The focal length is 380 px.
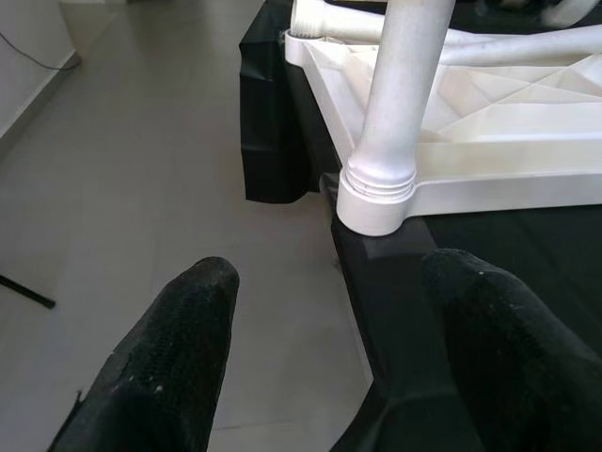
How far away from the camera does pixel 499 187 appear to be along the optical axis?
30.2 cm

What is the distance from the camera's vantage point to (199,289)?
0.08 m

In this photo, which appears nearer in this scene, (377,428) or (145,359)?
(145,359)

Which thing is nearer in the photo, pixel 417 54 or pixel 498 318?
pixel 498 318

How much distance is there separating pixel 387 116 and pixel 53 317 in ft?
3.50

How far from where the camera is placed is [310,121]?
1.392ft

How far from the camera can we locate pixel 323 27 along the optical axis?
0.48 metres

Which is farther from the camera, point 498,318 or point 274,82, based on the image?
point 274,82

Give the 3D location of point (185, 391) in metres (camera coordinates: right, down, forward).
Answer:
(-0.019, 0.028, 0.063)

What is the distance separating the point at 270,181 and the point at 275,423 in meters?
0.58

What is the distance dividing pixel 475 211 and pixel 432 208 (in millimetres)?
42

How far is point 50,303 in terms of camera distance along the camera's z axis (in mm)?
1002

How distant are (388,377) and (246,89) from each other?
0.76 metres

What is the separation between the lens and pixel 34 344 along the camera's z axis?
3.031 ft

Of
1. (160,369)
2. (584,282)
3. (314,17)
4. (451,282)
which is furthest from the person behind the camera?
(314,17)

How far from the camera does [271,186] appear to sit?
3.377 ft

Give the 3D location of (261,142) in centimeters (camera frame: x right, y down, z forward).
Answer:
(-10.0, -19.6, 92.0)

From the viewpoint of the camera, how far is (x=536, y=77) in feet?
1.57

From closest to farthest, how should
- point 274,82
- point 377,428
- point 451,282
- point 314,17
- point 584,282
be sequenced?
1. point 451,282
2. point 377,428
3. point 584,282
4. point 314,17
5. point 274,82

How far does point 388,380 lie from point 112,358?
6.94 inches

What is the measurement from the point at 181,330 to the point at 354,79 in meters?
0.42

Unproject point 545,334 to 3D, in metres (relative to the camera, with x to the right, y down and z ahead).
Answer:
(0.040, 0.018, 0.062)

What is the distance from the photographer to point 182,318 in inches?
2.78
